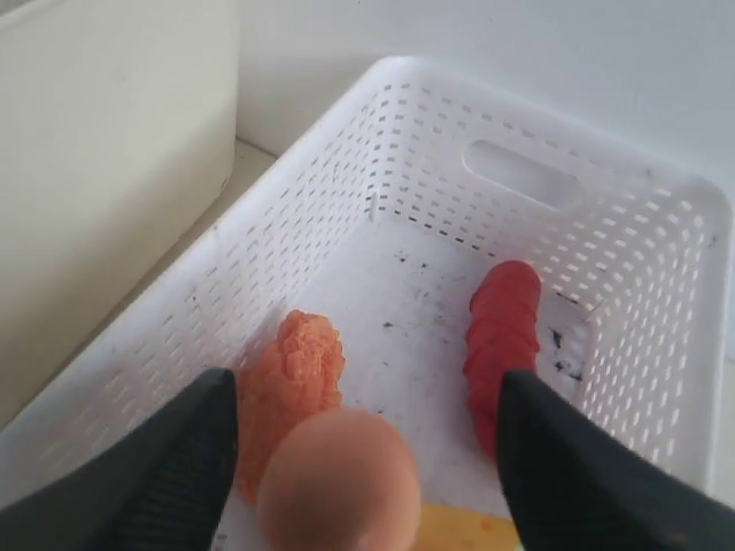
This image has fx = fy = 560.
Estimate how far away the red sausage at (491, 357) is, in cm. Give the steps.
Actual size ≈ 2.7 cm
Opposite edges: (467, 356), (535, 361)
Apparent size = √((535 − 467)² + (361 − 356)²) = 68 px
Distance from the camera = focal length × actual size ÷ apparent size = 560 × 2.7 ÷ 68 = 22.2 cm
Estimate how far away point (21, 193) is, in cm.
15.0
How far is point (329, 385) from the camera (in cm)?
20.6
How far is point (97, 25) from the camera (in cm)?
14.6
